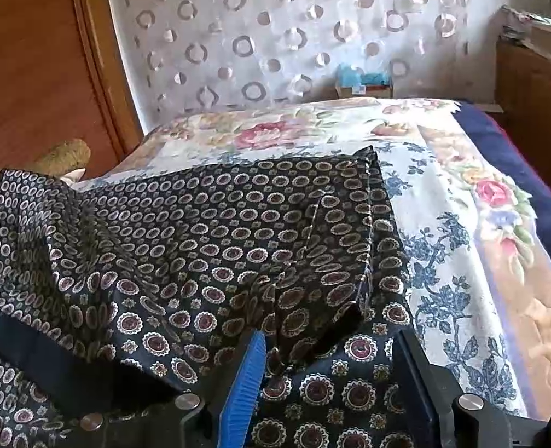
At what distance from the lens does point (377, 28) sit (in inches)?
66.07

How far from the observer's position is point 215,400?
76 mm

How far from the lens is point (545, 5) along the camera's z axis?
48.36 inches

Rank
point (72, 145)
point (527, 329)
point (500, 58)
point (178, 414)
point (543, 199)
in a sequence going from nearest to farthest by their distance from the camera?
point (178, 414)
point (527, 329)
point (72, 145)
point (543, 199)
point (500, 58)

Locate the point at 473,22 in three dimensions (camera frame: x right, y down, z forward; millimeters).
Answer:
(1077, -1218, 1474)

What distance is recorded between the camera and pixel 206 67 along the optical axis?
201.1cm

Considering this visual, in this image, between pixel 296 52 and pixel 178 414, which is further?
pixel 296 52

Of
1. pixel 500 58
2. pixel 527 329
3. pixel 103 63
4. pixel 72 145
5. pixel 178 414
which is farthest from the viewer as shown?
pixel 500 58

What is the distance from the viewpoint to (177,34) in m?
1.89

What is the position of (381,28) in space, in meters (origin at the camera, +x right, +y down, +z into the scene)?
(0.564, -1.152, 1.676)

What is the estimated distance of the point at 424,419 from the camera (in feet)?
0.22

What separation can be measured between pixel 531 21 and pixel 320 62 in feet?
4.02

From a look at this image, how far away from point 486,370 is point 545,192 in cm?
80.1

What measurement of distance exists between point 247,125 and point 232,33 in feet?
2.90

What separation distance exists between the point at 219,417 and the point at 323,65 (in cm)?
209.8

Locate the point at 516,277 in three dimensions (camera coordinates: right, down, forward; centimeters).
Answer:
(45.0, 9.4, 51.8)

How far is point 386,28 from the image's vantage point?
5.462ft

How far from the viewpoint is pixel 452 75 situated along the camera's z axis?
170.4 centimetres

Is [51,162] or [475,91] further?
[475,91]

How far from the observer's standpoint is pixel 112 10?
181.1cm

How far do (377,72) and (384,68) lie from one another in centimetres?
5.2

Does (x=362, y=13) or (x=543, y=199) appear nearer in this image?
(x=543, y=199)
